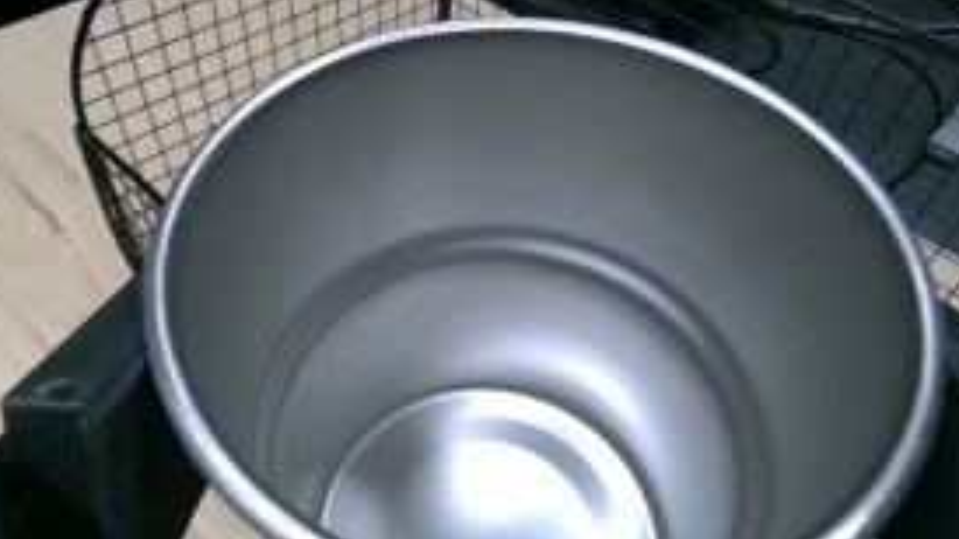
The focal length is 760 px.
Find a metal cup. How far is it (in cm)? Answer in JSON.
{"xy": [537, 344], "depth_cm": 11.3}
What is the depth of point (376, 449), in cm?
11.3
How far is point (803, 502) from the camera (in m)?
0.074
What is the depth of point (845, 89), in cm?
164.9
